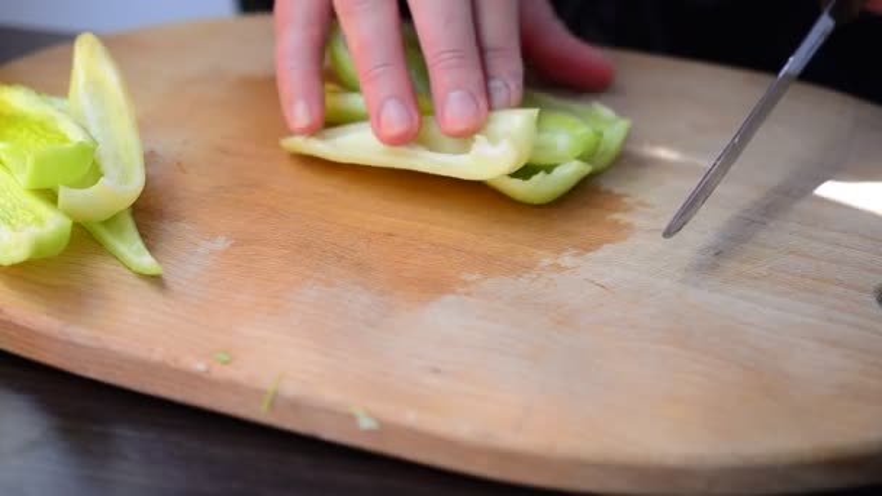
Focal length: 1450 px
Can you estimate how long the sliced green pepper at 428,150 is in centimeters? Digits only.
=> 10
